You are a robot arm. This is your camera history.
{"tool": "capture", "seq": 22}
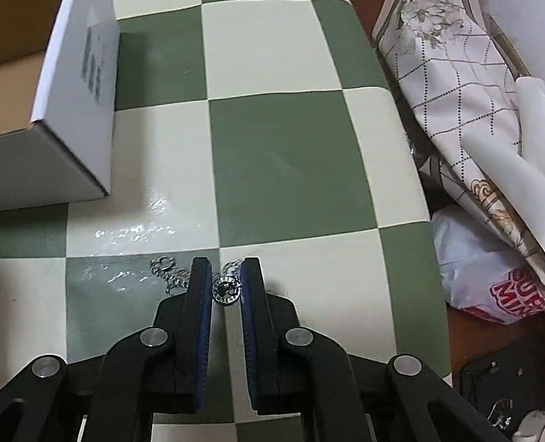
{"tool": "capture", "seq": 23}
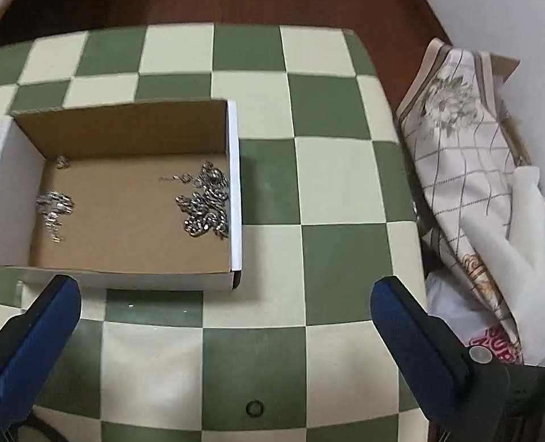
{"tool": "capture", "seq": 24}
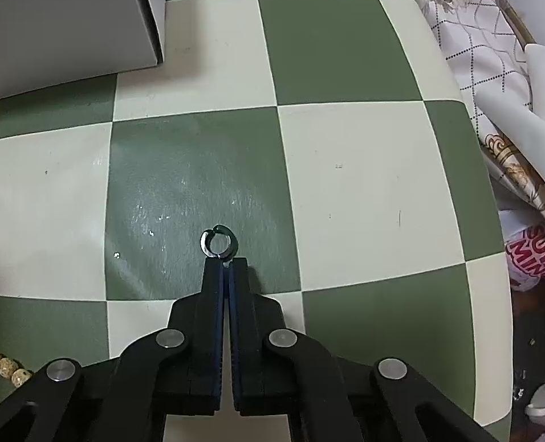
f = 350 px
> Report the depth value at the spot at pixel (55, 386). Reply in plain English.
Roughly 5.8 cm from the viewpoint.
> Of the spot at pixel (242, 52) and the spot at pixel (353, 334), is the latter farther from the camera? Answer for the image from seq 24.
no
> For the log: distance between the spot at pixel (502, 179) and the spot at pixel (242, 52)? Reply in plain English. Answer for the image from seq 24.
It's about 46.3 cm.
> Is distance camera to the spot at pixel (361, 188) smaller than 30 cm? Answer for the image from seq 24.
yes
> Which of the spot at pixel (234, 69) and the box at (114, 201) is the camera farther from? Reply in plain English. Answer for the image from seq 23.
The spot at pixel (234, 69), it's more distant.
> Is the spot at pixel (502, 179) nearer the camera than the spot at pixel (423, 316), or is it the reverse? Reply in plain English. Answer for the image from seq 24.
The spot at pixel (423, 316) is in front.
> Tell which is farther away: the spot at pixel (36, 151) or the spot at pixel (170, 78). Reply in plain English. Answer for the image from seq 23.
the spot at pixel (170, 78)
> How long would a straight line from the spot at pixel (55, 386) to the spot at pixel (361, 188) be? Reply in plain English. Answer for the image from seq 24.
I get 13.0 cm.
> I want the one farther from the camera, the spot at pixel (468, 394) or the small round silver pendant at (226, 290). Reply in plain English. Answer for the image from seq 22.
The spot at pixel (468, 394), I'd say.
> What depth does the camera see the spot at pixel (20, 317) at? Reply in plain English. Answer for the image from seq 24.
Its depth is about 12.0 cm.
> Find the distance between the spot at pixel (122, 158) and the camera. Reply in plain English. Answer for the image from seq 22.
About 16.6 cm from the camera.
